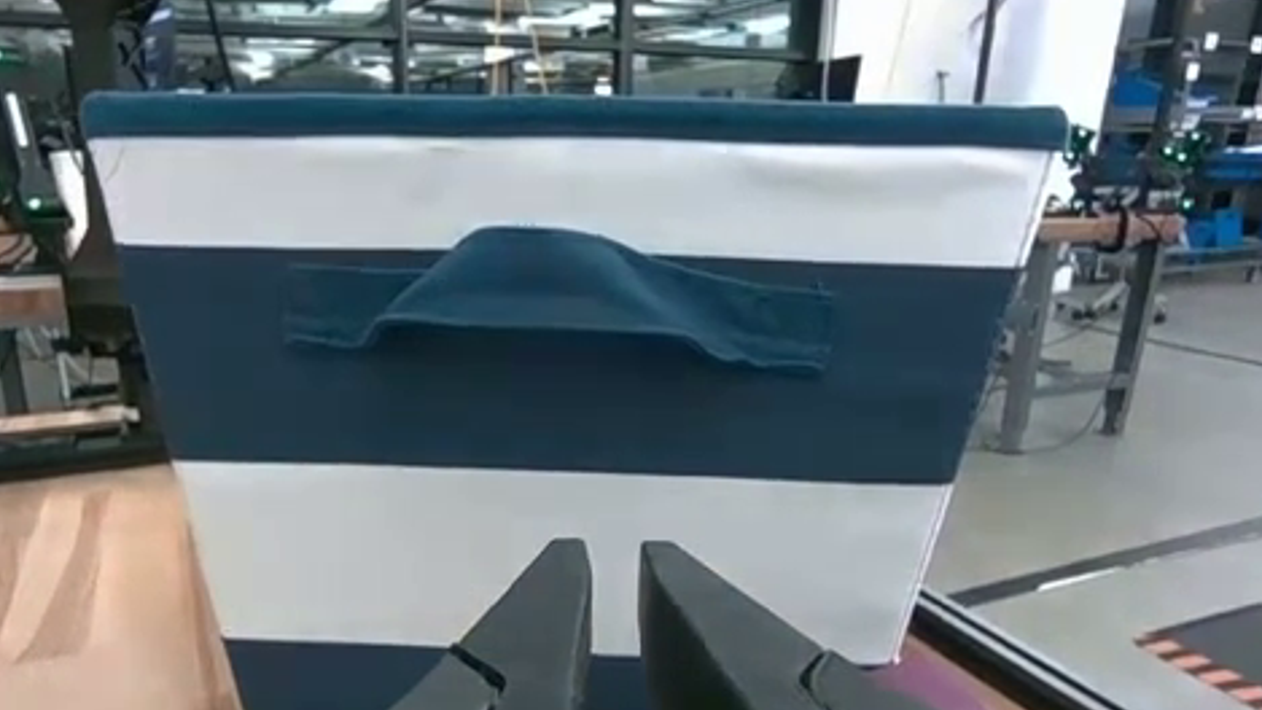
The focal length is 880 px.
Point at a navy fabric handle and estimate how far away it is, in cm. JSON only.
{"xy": [528, 281], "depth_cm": 21.4}
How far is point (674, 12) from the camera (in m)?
4.843
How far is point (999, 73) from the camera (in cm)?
459.5
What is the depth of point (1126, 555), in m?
2.527
